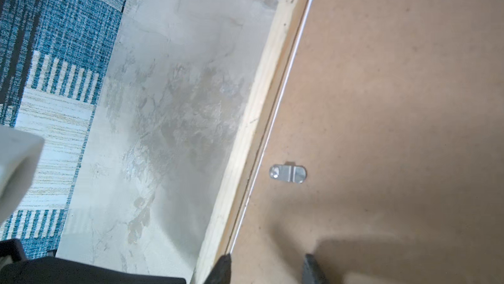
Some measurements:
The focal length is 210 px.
Tell me how the hand must move, in its own frame, to be at the brown backing board at pixel <423, 120>. Reply in plain English.
=> The fingertips need to go 6.4 cm right, 5.9 cm up and 1.8 cm forward.
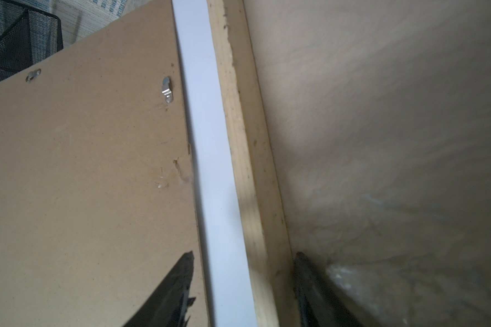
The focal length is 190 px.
Tell me how the hand must move, in its own frame, to be at the metal clip at pixel <166, 89>. Reply in plain English.
=> The fingertips need to go 6.3 cm left, 6.6 cm up and 10.5 cm forward.
